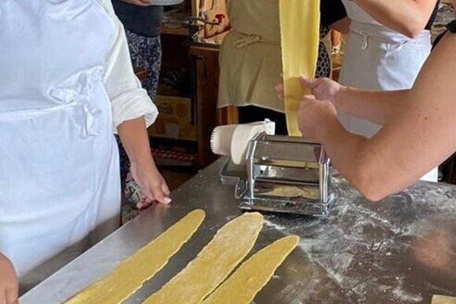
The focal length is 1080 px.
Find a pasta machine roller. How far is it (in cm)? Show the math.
Position in the image: (276, 171)
Endpoints: (211, 143), (334, 198)
Span in the image = √((334 − 211)² + (198 − 143)²) = 135 px
True span ≈ 28.0 cm
Distance from the camera = focal length × true span / span in the image = 1080 × 28.0 / 135 = 224.0 cm
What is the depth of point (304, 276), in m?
1.952
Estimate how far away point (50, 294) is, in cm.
185.0
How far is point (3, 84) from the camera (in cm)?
196.2
